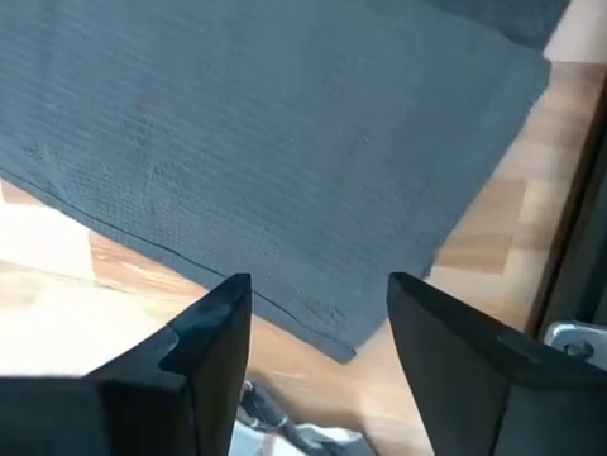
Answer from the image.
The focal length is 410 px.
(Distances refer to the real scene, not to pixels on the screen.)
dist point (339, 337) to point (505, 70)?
5.4 inches.
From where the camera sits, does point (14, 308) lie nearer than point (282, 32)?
No.
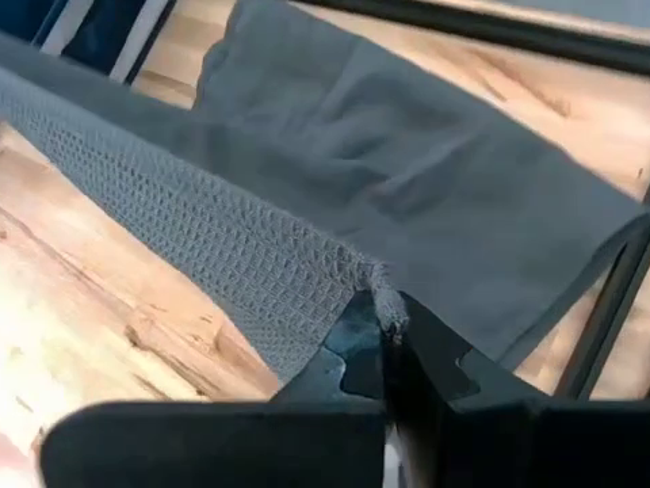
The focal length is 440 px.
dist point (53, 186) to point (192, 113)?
9.6 inches.
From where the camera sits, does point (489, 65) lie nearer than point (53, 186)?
Yes.
